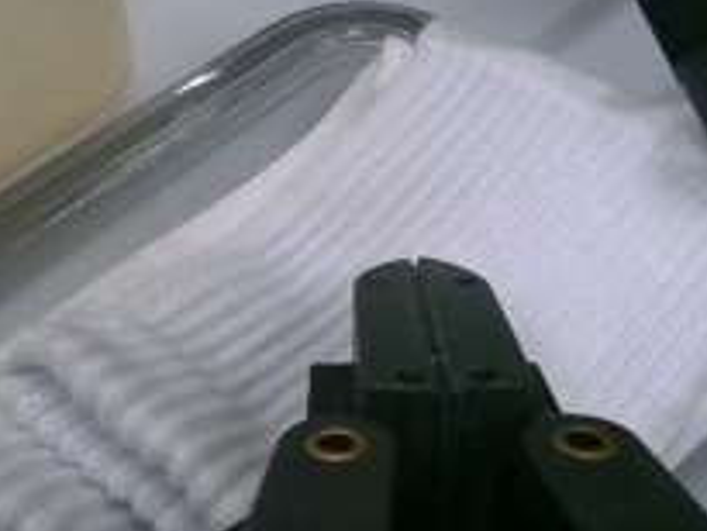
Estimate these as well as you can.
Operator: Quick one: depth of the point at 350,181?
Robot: Around 12.5 cm
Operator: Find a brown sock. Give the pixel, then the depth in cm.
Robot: No brown sock in view
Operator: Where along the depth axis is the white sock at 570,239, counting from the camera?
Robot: Around 11.6 cm
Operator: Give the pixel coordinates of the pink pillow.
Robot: Pink pillow not found
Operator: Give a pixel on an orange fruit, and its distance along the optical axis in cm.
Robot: No orange fruit in this image
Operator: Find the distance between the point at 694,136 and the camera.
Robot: Around 12.2 cm
